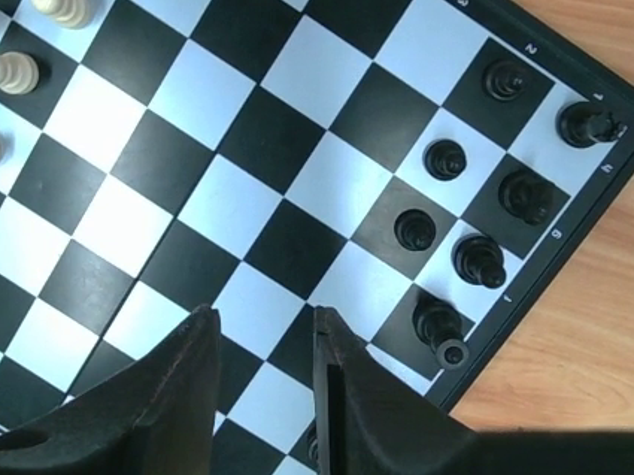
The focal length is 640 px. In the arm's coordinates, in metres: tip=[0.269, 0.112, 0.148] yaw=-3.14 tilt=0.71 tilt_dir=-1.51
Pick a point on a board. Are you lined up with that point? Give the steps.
Board: pixel (206, 179)
Where the gripper would land if it went straight down: (291, 239)
Gap right in the picture ≈ -0.035 m
Gap up in the picture ≈ 0.024 m
Picture right, in the arm's axes = (cos(yaw), sin(yaw)) = (cos(-3.14), sin(-3.14)) = (-1.000, -0.002)
Picture up, in the arm's axes = (-sin(yaw), cos(yaw)) = (0.002, -1.000)
Move = gap right × picture right + gap up × picture up = -0.035 × (-1.000, -0.002) + 0.024 × (0.002, -1.000) = (0.035, -0.024) m
Target = tip + move = (0.269, 0.112) + (0.035, -0.024) = (0.304, 0.088) m
Length of the move = √(0.035² + (-0.024)²) = 0.042 m
Lined up (within 0.02 m)? 0.042 ≥ 0.02, so no
